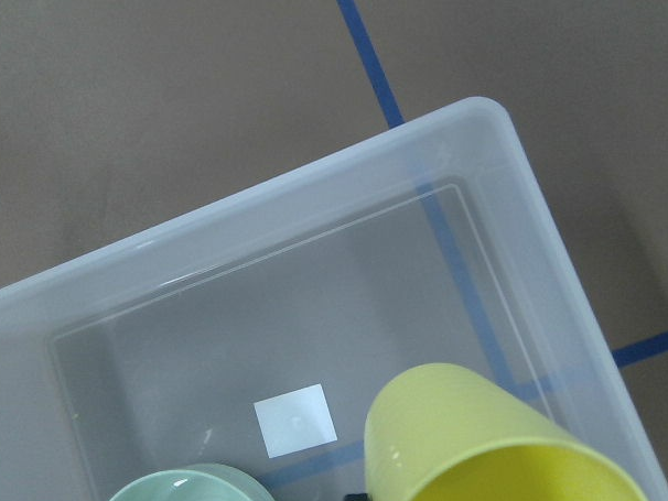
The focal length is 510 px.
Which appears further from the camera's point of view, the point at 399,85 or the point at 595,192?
the point at 399,85

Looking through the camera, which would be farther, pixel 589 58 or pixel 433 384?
pixel 589 58

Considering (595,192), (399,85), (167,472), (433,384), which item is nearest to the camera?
(433,384)

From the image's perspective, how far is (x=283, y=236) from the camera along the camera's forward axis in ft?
1.038

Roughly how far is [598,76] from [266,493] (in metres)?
0.316

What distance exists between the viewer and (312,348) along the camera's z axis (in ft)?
1.038

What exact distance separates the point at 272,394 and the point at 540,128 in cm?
23.0

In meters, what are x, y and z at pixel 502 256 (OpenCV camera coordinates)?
(0.098, 0.003, 0.298)

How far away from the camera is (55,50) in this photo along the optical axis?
0.362 metres

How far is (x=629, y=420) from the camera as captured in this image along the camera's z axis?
0.652 feet

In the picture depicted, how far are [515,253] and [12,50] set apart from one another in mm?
371

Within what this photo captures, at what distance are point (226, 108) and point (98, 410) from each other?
0.214 m

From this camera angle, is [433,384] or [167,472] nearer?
[433,384]

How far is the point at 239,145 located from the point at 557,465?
0.831 ft

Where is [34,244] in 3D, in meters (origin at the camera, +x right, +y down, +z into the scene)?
(-0.205, -0.004, 0.352)

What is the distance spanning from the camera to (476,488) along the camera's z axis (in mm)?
199

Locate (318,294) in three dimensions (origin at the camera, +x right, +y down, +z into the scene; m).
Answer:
(-0.010, 0.027, 0.318)

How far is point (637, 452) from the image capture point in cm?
20.0

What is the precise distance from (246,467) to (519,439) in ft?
0.714

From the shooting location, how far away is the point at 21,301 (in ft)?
0.836

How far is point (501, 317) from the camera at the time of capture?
0.986ft

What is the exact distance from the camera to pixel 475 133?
0.236 metres

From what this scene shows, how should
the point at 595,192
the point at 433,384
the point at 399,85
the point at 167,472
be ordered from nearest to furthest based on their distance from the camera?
the point at 433,384 → the point at 167,472 → the point at 595,192 → the point at 399,85
